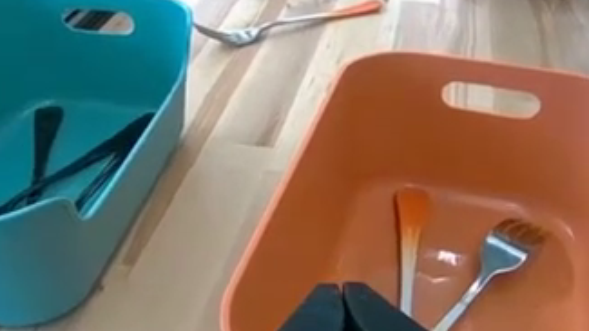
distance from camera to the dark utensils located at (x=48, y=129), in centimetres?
Approximately 38.2 centimetres.
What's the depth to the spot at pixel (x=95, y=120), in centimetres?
Approximately 39.0 centimetres.
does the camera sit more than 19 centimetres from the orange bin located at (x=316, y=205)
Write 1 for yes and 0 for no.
1
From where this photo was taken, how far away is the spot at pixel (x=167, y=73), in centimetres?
Approximately 37.5 centimetres.
